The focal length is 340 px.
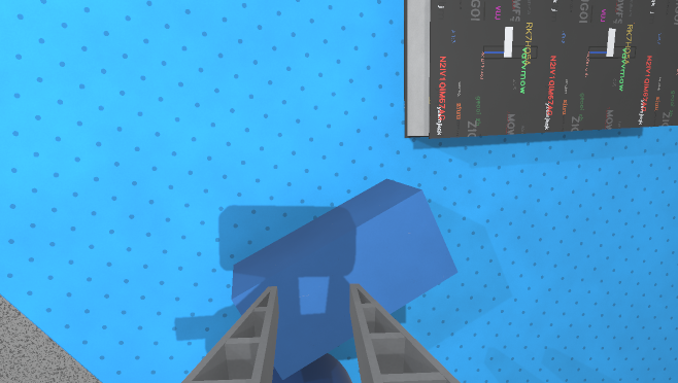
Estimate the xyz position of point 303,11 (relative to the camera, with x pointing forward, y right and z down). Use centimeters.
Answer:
(21.2, -2.3, -11.3)

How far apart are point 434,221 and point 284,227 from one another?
0.096m

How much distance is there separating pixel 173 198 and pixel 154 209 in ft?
0.045

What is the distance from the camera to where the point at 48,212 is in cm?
19.0

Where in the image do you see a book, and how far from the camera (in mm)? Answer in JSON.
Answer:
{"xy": [546, 34], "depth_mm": 223}

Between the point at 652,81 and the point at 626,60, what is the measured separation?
1.11 inches

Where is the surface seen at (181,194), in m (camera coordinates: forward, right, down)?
(0.209, -0.100, 0.002)

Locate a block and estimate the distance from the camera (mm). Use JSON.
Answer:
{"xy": [338, 254], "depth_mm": 192}

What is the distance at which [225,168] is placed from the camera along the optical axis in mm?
214

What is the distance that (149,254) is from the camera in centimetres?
21.0

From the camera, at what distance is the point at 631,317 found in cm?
33.7

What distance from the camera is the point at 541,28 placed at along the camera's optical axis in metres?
0.221

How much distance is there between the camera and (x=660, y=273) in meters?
0.337

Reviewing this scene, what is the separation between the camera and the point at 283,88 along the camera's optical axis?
0.708 feet

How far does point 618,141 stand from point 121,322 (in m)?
0.398

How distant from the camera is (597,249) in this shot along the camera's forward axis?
1.022ft
